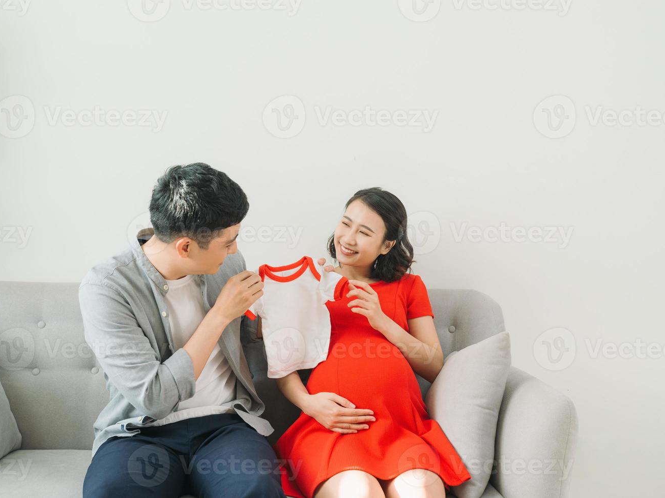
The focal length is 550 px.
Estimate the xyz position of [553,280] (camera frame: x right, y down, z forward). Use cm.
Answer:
(90, 13, 229)

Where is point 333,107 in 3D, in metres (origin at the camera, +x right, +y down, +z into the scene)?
(0.00, -0.56, 2.18)

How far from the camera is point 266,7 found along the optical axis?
214cm

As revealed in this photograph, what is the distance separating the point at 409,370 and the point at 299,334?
37 cm

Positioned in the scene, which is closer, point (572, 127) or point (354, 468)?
point (354, 468)

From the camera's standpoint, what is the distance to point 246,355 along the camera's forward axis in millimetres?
1896

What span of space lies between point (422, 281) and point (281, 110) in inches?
34.0

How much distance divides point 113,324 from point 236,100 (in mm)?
1073

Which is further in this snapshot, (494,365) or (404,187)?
(404,187)

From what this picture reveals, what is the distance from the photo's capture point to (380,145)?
221cm

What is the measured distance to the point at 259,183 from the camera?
219 centimetres

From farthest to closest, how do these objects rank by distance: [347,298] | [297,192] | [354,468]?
[297,192] → [347,298] → [354,468]

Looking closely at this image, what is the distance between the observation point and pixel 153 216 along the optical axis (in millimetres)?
1514

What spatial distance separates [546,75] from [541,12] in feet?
0.80

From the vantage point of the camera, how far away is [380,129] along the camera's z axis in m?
2.20

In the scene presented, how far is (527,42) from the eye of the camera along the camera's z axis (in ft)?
7.25

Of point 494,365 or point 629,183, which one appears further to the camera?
point 629,183

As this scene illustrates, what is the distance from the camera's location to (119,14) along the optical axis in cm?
212

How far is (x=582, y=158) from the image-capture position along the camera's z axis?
2.25 meters

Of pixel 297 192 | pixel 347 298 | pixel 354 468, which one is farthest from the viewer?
pixel 297 192

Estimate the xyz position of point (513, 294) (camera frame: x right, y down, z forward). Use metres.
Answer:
(0.74, 0.19, 2.29)

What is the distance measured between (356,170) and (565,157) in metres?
0.84

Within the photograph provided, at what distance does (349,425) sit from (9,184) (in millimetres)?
1634
